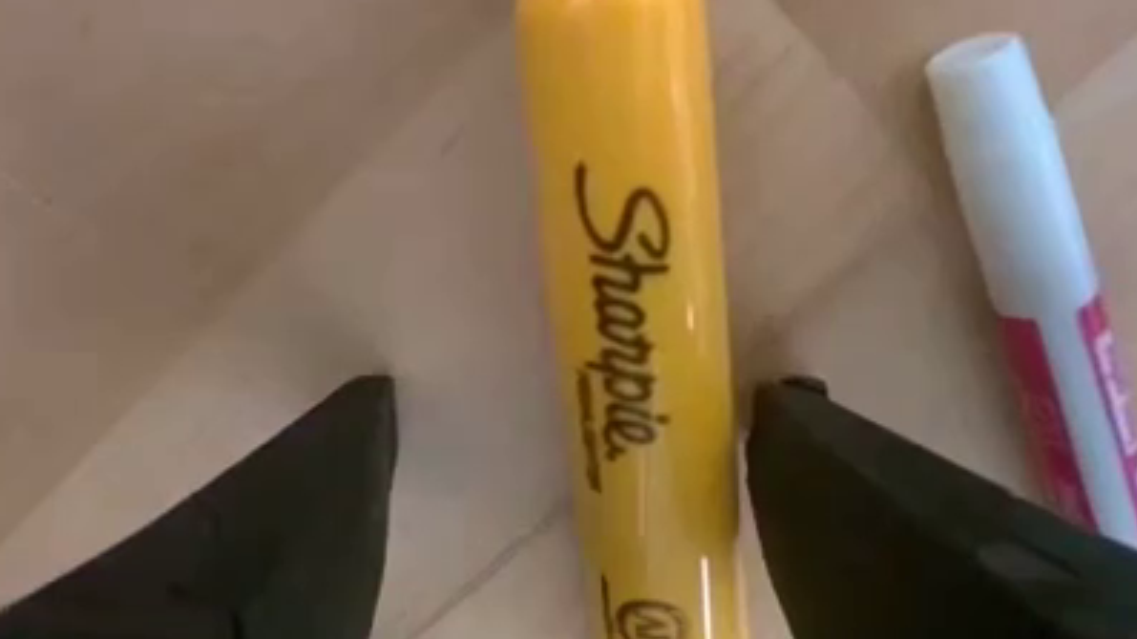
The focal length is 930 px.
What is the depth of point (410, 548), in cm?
10.6
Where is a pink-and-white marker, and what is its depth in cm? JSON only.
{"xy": [1052, 302], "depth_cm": 9.3}
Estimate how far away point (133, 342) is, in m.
0.098
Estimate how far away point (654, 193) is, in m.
0.081
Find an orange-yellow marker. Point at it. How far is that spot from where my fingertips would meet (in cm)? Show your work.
Where the fingertips would meet: pixel (550, 425), depth ≈ 10.9 cm
Orange-yellow marker: pixel (637, 302), depth ≈ 8.4 cm
Forward = object depth - fingertip depth = 8.4 - 10.9 = -2.5 cm
Right of the fingertips ≈ 0.5 cm
Down from the fingertips ≈ -1.5 cm
Distance = sqrt(forward^2 + right^2 + down^2) = sqrt((-2.5)^2 + 0.5^2 + (-1.5)^2) = 3.0 cm
